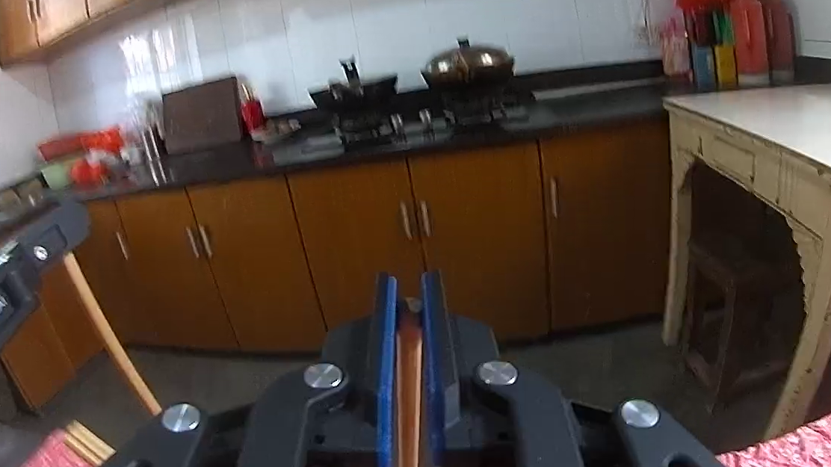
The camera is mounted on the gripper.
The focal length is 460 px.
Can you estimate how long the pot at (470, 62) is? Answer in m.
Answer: close to 0.28 meters
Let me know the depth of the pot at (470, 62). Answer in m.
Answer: Estimated at 1.38 meters.
